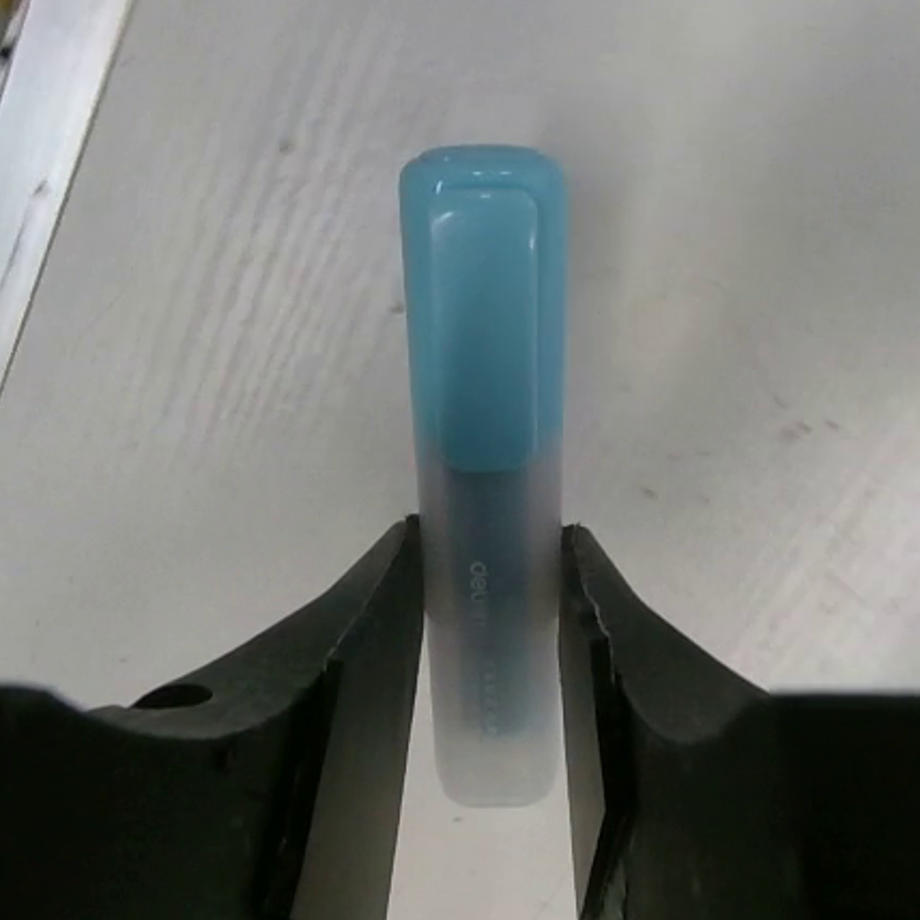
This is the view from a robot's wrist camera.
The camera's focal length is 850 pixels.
For my lab report, what is the width of the blue highlighter?
Just about 22 millimeters.

